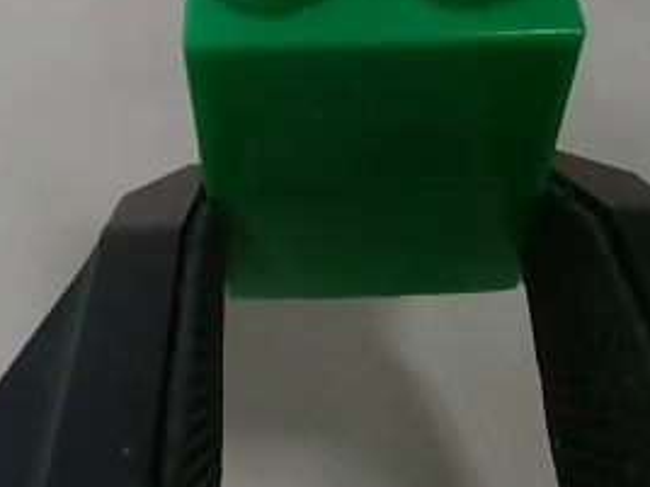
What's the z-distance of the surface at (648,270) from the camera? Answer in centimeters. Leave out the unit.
7.4

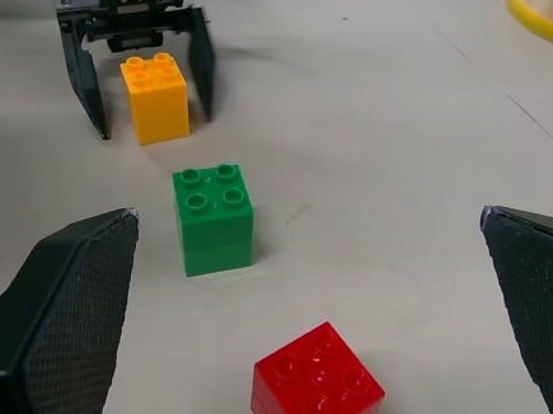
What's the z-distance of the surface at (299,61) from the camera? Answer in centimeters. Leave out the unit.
34.7

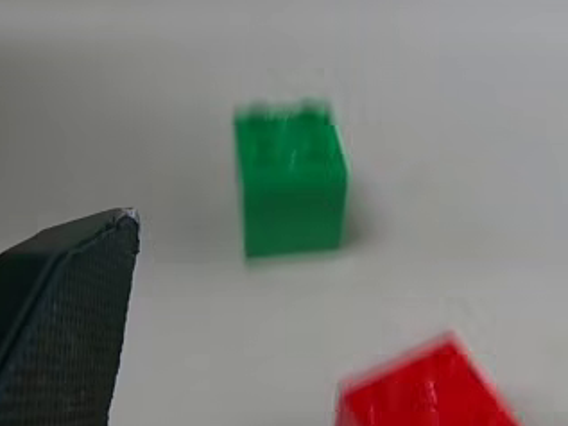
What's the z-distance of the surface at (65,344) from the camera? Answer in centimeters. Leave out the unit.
7.6

